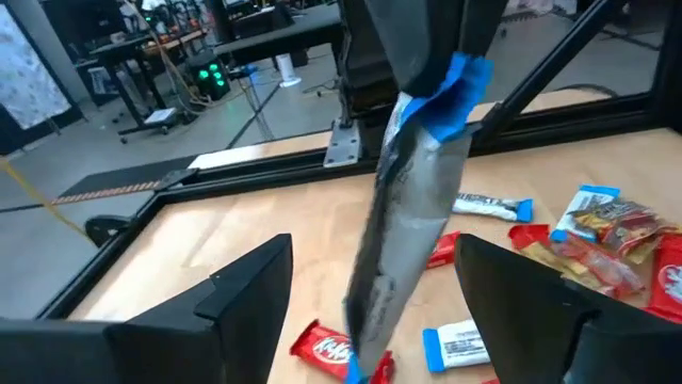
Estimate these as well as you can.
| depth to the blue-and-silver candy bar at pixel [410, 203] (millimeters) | 69 |
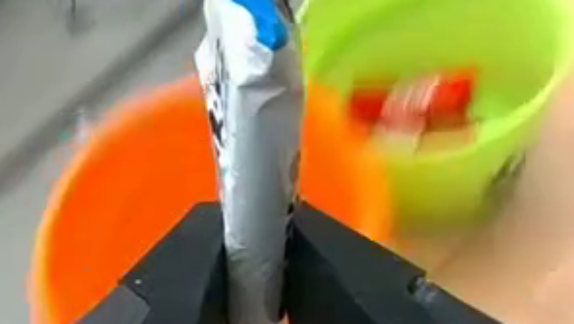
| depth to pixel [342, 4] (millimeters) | 394 |
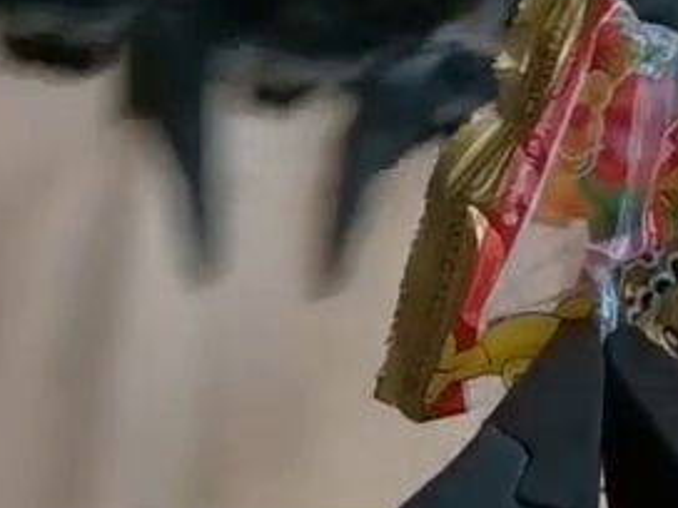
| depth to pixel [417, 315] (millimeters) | 118 |
